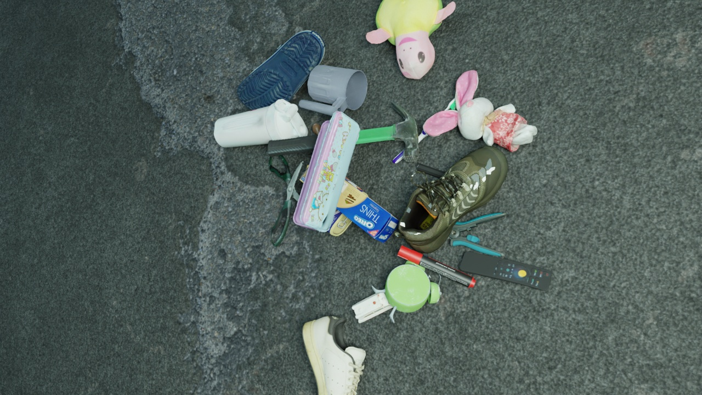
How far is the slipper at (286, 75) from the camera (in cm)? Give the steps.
Opposite edges: (247, 107), (322, 40)
Real size parallel to the image plane ≈ 23.1 cm
Size in pixels = √((322 − 247)² + (107 − 40)²) = 101 px
Focal length ≈ 500 px
Distance from the camera = focal length × real size ÷ size in pixels = 500 × 23.1 ÷ 101 = 114.4 cm
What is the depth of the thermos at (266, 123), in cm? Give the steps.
Opposite edges: (213, 136), (302, 118)
Real size parallel to the image plane ≈ 20.6 cm
Size in pixels = √((302 − 213)² + (136 − 118)²) = 91 px
Distance from the camera = focal length × real size ÷ size in pixels = 500 × 20.6 ÷ 91 = 113.2 cm
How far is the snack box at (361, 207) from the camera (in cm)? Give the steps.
Opposite edges: (338, 203), (398, 221)
Real size parallel to the image plane ≈ 12.1 cm
Size in pixels = √((398 − 338)² + (221 − 203)²) = 63 px
Distance from the camera = focal length × real size ÷ size in pixels = 500 × 12.1 ÷ 63 = 96.0 cm
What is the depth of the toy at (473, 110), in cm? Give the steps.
Opposite edges: (455, 83), (532, 141)
Real size parallel to the image plane ≈ 17.7 cm
Size in pixels = √((532 − 455)² + (141 − 83)²) = 96 px
Distance from the camera = focal length × real size ÷ size in pixels = 500 × 17.7 ÷ 96 = 92.2 cm
